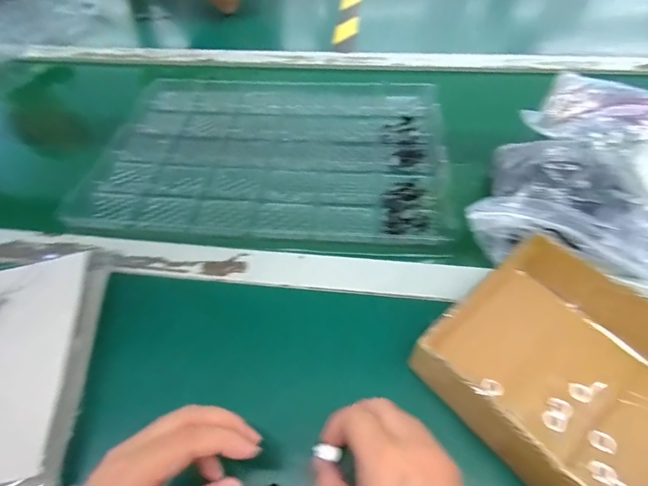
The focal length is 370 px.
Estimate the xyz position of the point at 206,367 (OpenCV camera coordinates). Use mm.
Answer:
(-106, 113, 336)

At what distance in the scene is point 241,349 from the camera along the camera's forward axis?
345 millimetres

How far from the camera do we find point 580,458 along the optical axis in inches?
10.24

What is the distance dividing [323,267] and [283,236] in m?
0.064

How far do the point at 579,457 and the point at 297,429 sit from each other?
21.9cm

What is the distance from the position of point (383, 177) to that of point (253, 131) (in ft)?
0.716

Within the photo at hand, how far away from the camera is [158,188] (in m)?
0.483

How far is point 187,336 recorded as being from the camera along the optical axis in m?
0.340

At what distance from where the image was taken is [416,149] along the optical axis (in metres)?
0.492

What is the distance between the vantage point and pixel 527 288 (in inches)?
13.32

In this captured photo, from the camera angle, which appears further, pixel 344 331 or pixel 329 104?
pixel 329 104

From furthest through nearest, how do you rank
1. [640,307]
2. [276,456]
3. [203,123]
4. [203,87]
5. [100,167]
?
[203,87] > [203,123] > [100,167] > [276,456] > [640,307]

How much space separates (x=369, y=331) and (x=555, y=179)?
0.769 ft

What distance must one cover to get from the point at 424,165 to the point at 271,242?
0.219 m

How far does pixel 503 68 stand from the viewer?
0.615 meters

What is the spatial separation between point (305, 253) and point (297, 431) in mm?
169

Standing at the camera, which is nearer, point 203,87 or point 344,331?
point 344,331

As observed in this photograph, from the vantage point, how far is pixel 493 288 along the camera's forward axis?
0.340 m

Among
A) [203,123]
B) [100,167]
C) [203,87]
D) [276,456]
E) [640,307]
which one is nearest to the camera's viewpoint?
[640,307]

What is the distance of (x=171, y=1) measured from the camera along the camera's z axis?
44.64 inches

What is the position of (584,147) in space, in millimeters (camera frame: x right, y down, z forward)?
(280, -103, 398)

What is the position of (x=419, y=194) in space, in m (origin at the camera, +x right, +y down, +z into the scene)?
(0.113, -0.057, 0.436)
